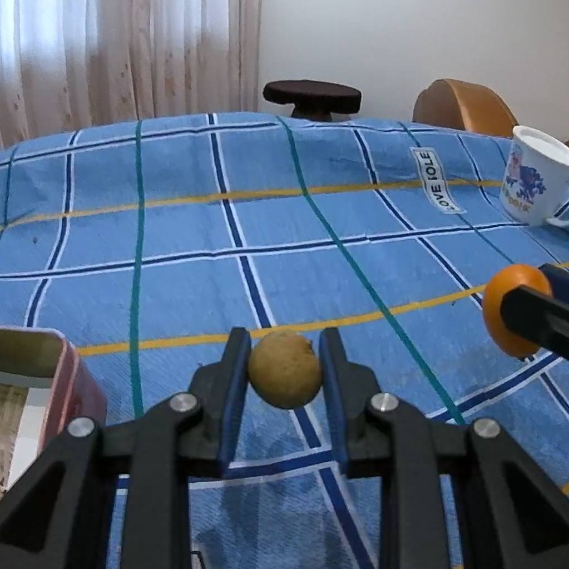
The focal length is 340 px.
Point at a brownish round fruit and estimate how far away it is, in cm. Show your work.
Location: (283, 365)
Edges: (252, 385), (315, 355)
Apparent size = sqrt((315 - 252)^2 + (385 - 355)^2) = 70 px
Physical size ≈ 2.3 cm
Depth = focal length * physical size / apparent size = 340 * 2.3 / 70 = 11.2 cm
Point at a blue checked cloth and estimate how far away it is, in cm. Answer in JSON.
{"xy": [206, 227], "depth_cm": 27.5}
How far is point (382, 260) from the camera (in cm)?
25.5
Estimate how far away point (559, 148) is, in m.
0.31
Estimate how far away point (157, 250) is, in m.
0.25
